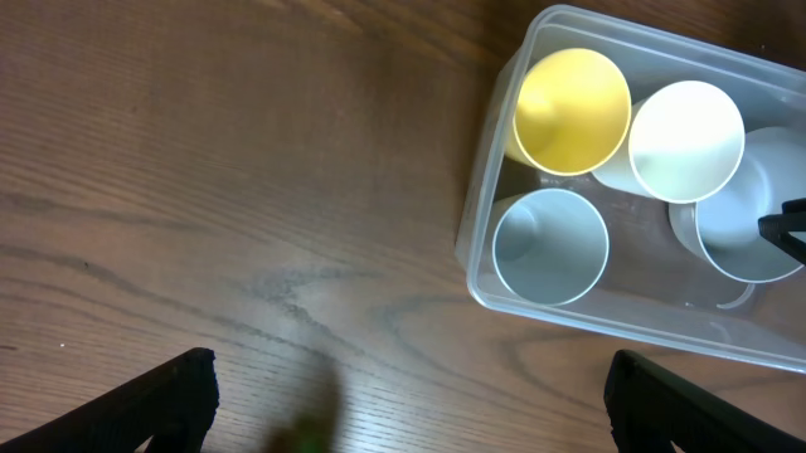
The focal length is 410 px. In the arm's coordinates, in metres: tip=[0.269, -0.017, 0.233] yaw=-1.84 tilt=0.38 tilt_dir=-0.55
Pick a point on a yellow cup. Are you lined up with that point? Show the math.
Yellow cup: at (574, 106)
Spot straight below the gripper: (372, 240)
Gap right in the image ~ 0.144 m
Gap up in the image ~ 0.104 m
Image right, in the arm's axes = (cos(yaw), sin(yaw)) = (cos(-1.84), sin(-1.84)) = (-0.266, -0.964)
Image up, in the arm's axes = (-sin(yaw), cos(yaw)) = (0.964, -0.266)
Move = gap right * image right + gap up * image up = 0.144 * (-0.266, -0.964) + 0.104 * (0.964, -0.266) = (0.062, -0.166) m
New position = tip + move = (0.269, -0.017) + (0.062, -0.166) = (0.331, -0.183) m
Length of the move = sqrt(0.062**2 + (-0.166)**2) = 0.177 m
Lined up (within 0.02 m)? 0.177 >= 0.02, so no
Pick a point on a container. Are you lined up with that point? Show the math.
Container: at (661, 301)
Spot straight below the gripper: (372, 240)
Gap right in the image ~ 0.259 m
Gap up in the image ~ -0.055 m
Image right, in the arm's axes = (cos(yaw), sin(yaw)) = (cos(-1.84), sin(-1.84)) = (-0.266, -0.964)
Image up, in the arm's axes = (-sin(yaw), cos(yaw)) = (0.964, -0.266)
Move = gap right * image right + gap up * image up = 0.259 * (-0.266, -0.964) + (-0.055) * (0.964, -0.266) = (-0.122, -0.235) m
New position = tip + move = (0.269, -0.017) + (-0.122, -0.235) = (0.147, -0.252) m
Length of the move = sqrt((-0.122)**2 + (-0.235)**2) = 0.265 m
Lined up (within 0.02 m)? 0.265 >= 0.02, so no
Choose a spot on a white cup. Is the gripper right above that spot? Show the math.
White cup: at (673, 164)
Spot straight below the gripper: (372, 240)
Gap right in the image ~ 0.201 m
Gap up in the image ~ 0.062 m
Image right, in the arm's axes = (cos(yaw), sin(yaw)) = (cos(-1.84), sin(-1.84)) = (-0.266, -0.964)
Image up, in the arm's axes = (-sin(yaw), cos(yaw)) = (0.964, -0.266)
Move = gap right * image right + gap up * image up = 0.201 * (-0.266, -0.964) + 0.062 * (0.964, -0.266) = (0.006, -0.210) m
New position = tip + move = (0.269, -0.017) + (0.006, -0.210) = (0.275, -0.227) m
Length of the move = sqrt(0.006**2 + (-0.210)**2) = 0.210 m
Lined up (within 0.02 m)? 0.210 >= 0.02, so no
